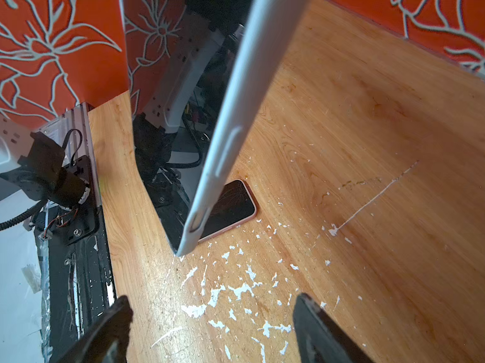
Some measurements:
**Question:** Is the dark phone at (235, 203) inside 200 mm of the manipulator's finger tips?
Options: No | Yes
**Answer:** No

